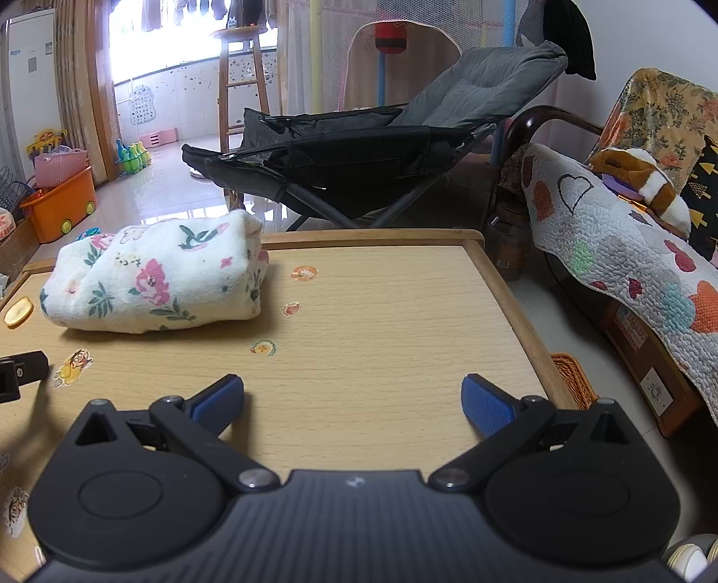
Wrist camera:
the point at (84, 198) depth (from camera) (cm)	150.5
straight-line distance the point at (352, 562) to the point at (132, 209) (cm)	210.3
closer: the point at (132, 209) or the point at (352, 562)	point at (352, 562)
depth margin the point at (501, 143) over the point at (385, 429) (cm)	85.0
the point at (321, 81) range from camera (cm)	103.6
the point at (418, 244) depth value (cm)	26.9
